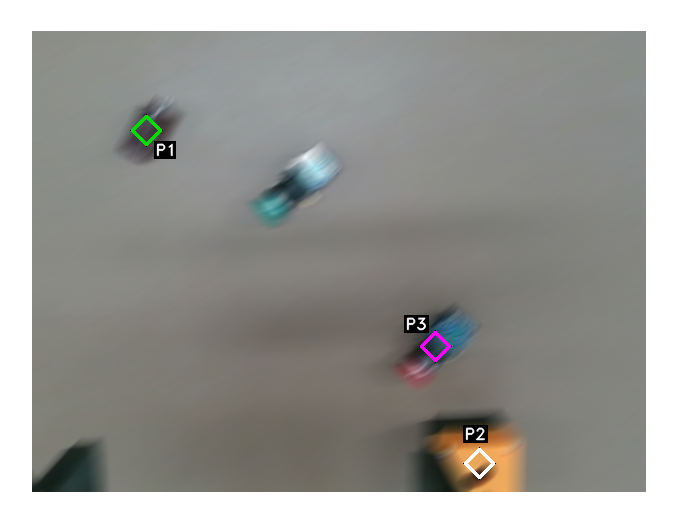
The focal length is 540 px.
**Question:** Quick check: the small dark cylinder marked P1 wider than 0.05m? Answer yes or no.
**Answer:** No

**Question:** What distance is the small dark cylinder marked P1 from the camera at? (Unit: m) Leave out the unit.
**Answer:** 0.512

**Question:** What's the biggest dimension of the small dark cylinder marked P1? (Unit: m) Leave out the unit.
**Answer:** 0.056

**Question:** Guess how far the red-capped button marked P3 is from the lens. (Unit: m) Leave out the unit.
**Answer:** 0.552

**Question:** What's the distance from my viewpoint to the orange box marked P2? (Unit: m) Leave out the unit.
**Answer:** 0.538

